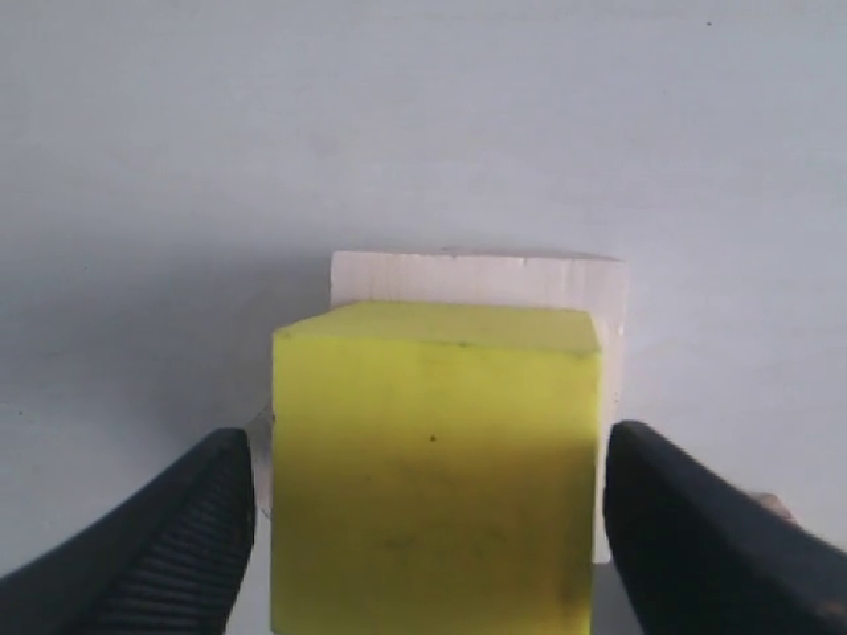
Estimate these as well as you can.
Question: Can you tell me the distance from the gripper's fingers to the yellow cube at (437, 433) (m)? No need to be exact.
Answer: 0.01 metres

